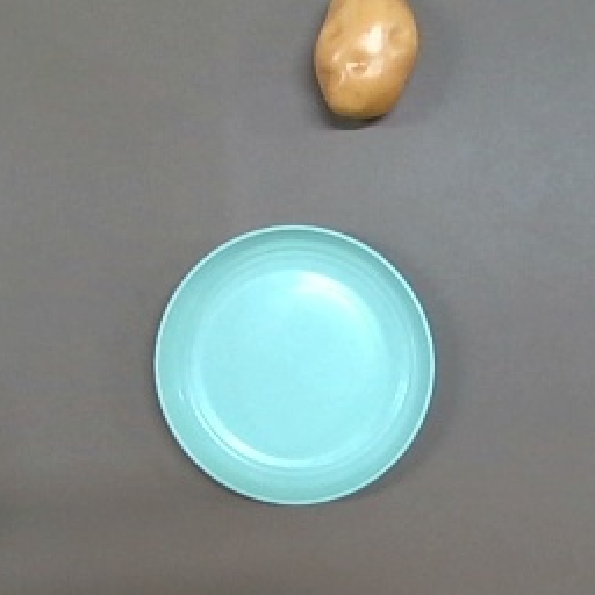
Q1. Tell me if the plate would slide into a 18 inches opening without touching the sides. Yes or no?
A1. Yes.

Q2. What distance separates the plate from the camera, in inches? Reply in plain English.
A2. It's about 25.7 inches away.

